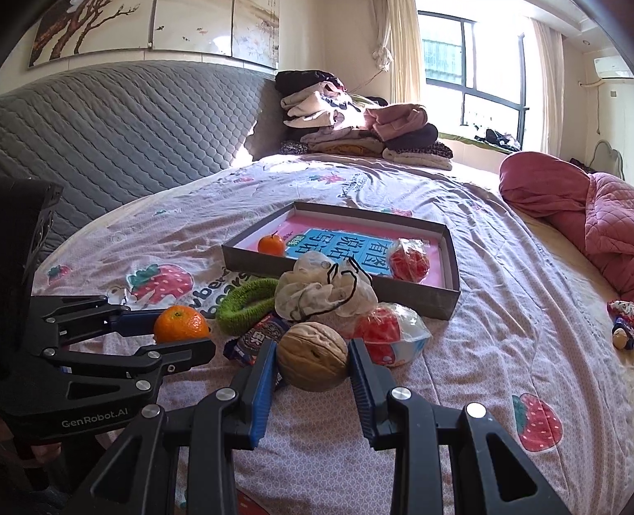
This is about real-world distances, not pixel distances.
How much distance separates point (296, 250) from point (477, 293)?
0.869 feet

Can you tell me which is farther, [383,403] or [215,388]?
[215,388]

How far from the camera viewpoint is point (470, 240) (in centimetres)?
43.0

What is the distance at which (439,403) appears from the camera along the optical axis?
0.158 m

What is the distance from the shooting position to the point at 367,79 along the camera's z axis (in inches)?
90.26

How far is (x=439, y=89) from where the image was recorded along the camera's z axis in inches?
101.15

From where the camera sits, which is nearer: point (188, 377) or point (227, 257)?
point (188, 377)

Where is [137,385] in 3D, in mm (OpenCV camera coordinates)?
(-79, 54, 80)

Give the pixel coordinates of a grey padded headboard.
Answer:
[110,128]

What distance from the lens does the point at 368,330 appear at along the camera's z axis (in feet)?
0.591

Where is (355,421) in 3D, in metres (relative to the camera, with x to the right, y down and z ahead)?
(0.029, 0.119, 0.156)

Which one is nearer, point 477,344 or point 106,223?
point 477,344

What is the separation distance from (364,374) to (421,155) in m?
1.343

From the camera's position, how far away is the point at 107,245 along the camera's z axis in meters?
0.384

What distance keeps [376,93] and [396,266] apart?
9.318 ft

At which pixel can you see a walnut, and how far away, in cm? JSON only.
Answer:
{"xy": [312, 354], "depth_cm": 10.2}

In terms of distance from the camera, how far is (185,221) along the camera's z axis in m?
0.495

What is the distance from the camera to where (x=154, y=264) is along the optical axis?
0.329 metres

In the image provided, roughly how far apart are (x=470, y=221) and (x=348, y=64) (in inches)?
108.53
